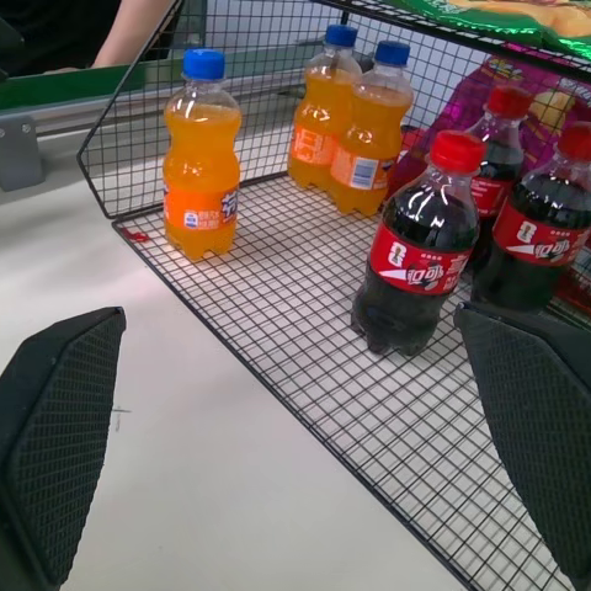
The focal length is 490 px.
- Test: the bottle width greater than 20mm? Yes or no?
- Yes.
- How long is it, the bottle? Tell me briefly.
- 154mm or so.
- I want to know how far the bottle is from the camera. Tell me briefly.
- Somewhere near 361mm.
